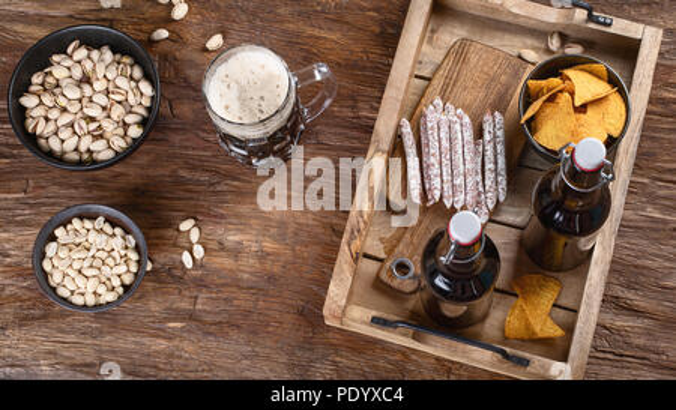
Tell me if the cured meat sausage at (457,156) is wider than 0.024 m.
A: No
B: Yes
A: No
Tell me if the nacho chip on table at (534,308) is wider than 0.1 m.
A: No
B: Yes
A: No
Tell me if the dark beer bottle at (570,208) is wider than 0.13 m.
A: No
B: Yes
A: No
Tell me if the black ceramic bowl at (42,62) is wider than 0.06 m.
A: Yes
B: No
A: Yes
Tell me if the glass beer mug is wider than 0.06 m.
A: Yes
B: No
A: Yes
Depth of the nacho chip on table at (534,308) from the viewer?
A: 1.292 m
B: 1.814 m
C: 0.656 m
D: 0.920 m
D: 0.920 m
How long is the cured meat sausage at (457,156) in reality?
A: 0.101 m
B: 0.021 m
C: 0.010 m
D: 0.046 m
A: 0.101 m
What's the camera's distance to the dark beer bottle at (570,208)?
A: 0.847 m
B: 1.243 m
C: 1.823 m
D: 0.577 m
A: 0.847 m
